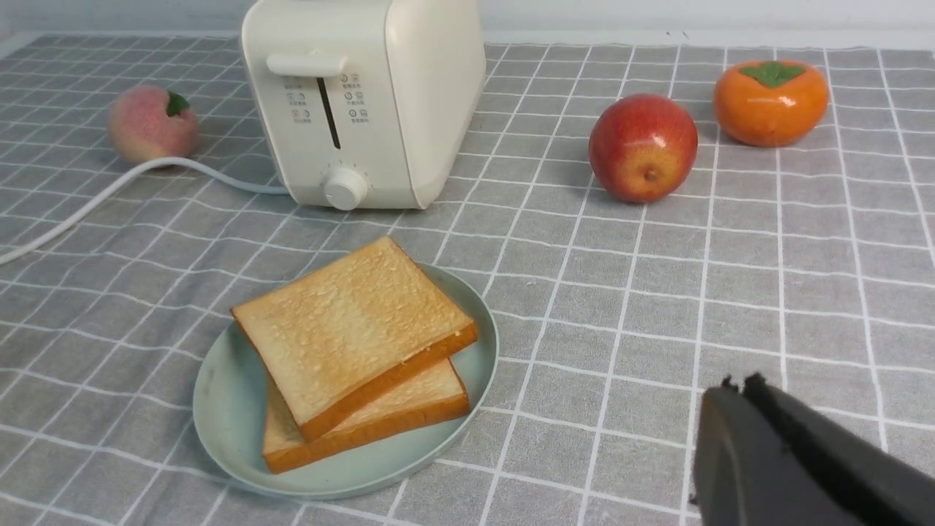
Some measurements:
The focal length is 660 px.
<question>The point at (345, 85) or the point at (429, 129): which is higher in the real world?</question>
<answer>The point at (345, 85).</answer>
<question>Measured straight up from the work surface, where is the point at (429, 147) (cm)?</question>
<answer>About 6.5 centimeters.</answer>
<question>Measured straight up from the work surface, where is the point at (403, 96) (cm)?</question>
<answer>About 11.2 centimeters.</answer>
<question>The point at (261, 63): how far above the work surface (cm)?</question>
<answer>About 13.9 centimeters.</answer>
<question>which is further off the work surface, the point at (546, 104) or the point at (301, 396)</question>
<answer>The point at (301, 396).</answer>
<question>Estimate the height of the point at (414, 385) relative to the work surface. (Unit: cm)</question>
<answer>About 1.8 centimeters.</answer>
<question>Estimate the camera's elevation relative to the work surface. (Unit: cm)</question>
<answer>About 31.7 centimeters.</answer>
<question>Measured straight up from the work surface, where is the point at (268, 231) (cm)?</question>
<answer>About 0.0 centimeters.</answer>
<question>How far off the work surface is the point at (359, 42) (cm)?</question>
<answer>About 15.2 centimeters.</answer>
